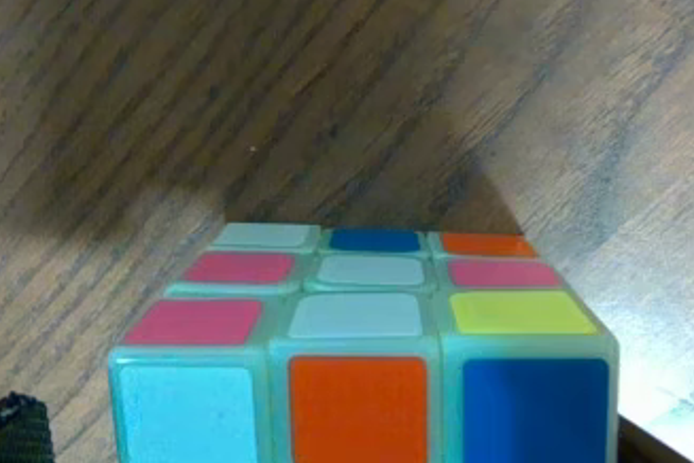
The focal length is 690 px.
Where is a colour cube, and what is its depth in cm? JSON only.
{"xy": [366, 370], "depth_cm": 7.2}
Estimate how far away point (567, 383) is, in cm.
7.1
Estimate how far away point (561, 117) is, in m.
0.120
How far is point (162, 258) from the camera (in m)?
0.134
